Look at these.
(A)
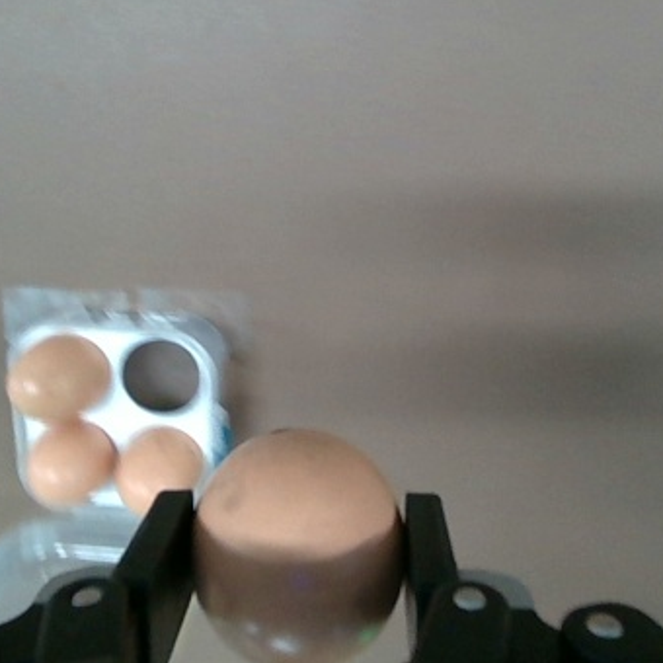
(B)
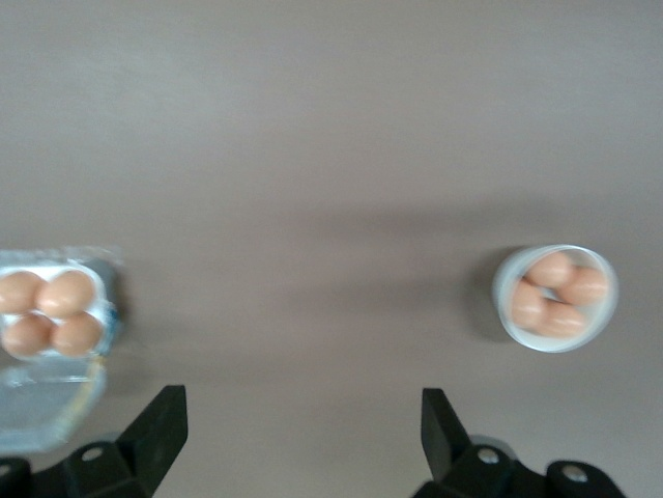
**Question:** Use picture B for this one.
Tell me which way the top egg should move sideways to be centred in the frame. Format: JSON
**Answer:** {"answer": "left"}

